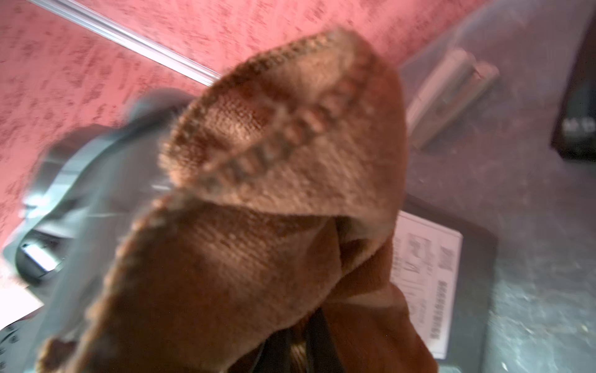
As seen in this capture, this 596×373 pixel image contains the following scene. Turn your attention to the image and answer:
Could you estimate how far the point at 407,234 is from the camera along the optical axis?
13.7 centimetres

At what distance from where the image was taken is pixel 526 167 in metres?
0.17

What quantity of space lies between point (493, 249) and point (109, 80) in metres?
0.82

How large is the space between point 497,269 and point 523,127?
118 millimetres

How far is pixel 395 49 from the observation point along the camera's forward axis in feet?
1.26

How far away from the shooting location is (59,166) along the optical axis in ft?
0.35

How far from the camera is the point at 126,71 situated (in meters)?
0.57

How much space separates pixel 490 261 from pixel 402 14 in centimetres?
34.1

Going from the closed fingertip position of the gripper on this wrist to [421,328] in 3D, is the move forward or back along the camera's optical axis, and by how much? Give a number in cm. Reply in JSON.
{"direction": "forward", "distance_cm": 4.1}

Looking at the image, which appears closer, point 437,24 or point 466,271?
point 466,271

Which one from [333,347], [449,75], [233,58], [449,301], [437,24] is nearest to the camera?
[333,347]

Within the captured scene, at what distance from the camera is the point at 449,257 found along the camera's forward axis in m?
0.15

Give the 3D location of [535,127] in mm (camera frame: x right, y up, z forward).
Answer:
(206, 44, 178)

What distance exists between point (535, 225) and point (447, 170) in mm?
89

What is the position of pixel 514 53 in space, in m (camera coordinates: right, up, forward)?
(0.222, 0.121, 0.209)

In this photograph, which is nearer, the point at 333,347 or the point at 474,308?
the point at 333,347

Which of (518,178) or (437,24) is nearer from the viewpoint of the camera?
(518,178)

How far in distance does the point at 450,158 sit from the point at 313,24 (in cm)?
31.6

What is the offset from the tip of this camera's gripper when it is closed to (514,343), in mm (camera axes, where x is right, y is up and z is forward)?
(159, -58, 56)

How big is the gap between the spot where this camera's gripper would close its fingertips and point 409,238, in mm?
88

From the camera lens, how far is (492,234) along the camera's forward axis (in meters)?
0.18

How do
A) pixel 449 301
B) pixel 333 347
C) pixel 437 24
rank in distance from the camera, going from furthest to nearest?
pixel 437 24
pixel 449 301
pixel 333 347

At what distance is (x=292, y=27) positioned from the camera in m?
0.40

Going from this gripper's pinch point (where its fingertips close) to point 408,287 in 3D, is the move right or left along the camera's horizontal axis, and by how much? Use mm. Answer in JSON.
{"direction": "right", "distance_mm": 74}

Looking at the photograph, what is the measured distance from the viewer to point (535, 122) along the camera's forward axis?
17.8cm

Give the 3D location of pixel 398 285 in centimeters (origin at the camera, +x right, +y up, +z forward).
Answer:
(6.6, -6.1, 13.2)

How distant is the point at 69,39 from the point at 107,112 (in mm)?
190
